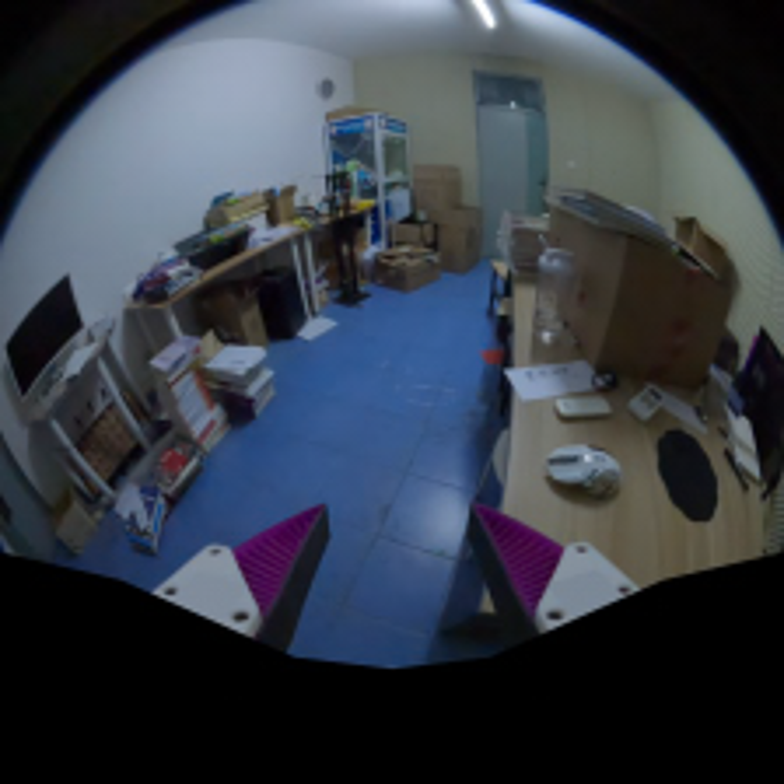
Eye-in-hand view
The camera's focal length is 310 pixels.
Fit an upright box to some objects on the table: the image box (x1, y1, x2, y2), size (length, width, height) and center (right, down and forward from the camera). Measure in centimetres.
white computer mouse: [546, 444, 620, 497]; [12.3, 6.0, 4.0]; [27.1, 11.4, 36.1] cm

